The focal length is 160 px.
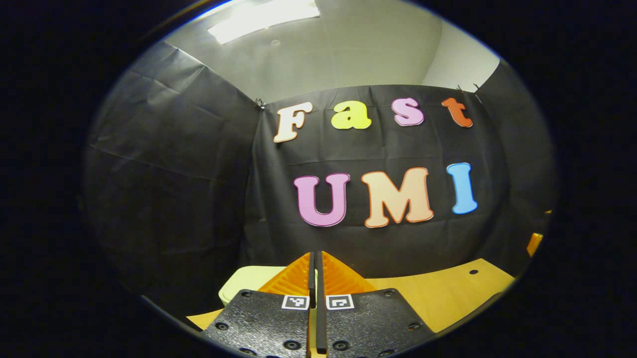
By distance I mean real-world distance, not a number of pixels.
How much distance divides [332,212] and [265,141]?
65.8 cm

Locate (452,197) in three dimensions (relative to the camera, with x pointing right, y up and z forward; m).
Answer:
(0.629, -0.089, 0.539)

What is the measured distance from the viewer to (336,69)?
5.262 feet

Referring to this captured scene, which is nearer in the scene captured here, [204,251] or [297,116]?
[204,251]

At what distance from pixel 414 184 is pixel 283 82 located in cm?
218.5

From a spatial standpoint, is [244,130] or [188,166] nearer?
[188,166]

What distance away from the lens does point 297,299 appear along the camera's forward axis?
0.204ft

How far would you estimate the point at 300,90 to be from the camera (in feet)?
6.53

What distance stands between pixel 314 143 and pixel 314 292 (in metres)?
0.82

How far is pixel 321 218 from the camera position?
748 millimetres

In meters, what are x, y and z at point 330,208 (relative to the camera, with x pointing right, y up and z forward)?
(0.059, -0.151, 0.745)

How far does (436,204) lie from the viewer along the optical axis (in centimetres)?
56.7

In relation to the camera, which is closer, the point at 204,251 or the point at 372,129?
the point at 204,251

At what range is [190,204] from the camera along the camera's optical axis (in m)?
0.49

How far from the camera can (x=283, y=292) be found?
73mm

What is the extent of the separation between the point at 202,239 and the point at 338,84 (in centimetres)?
255.5

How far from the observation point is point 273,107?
1032 mm
